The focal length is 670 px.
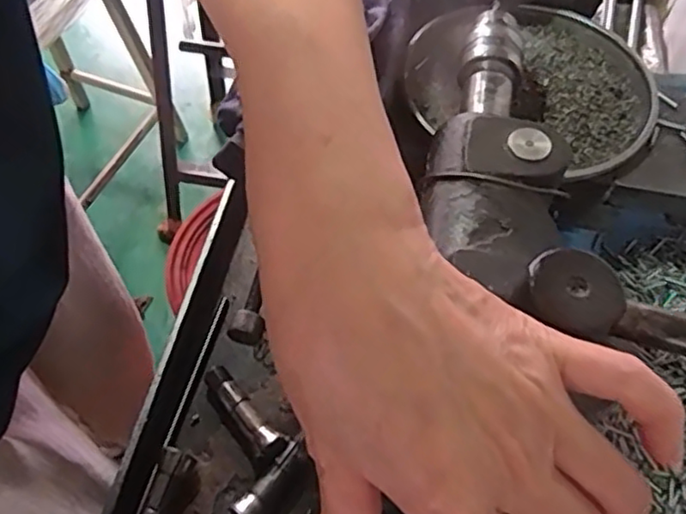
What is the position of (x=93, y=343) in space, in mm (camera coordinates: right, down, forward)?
(-271, 92, 716)

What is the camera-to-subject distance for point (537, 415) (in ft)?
0.598

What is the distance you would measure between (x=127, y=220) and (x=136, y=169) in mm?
233

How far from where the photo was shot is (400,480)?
17.6cm

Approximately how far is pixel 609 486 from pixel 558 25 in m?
0.347

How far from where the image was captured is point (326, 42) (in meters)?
0.194

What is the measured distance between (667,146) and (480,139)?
179mm

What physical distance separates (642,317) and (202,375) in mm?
351

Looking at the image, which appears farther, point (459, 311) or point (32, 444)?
point (32, 444)

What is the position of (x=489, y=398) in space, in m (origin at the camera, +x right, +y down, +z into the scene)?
(0.038, 0.037, 0.179)

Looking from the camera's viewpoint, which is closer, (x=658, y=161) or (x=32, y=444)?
(x=658, y=161)

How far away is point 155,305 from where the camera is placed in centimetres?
129.1

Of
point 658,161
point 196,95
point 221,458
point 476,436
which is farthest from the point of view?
point 196,95

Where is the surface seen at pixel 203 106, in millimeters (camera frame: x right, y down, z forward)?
(-335, -358, 1557)

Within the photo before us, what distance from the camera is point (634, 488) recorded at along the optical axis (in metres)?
0.191

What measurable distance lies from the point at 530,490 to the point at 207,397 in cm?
34.7

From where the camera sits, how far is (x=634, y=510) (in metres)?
0.193

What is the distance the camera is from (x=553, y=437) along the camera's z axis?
182mm

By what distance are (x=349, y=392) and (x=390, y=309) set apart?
24 mm

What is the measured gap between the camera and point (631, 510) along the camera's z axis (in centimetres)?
19.3

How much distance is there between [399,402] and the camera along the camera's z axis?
17.5cm

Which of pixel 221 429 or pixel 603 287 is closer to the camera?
pixel 603 287

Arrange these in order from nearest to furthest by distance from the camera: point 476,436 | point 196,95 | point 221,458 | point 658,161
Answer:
point 476,436
point 658,161
point 221,458
point 196,95
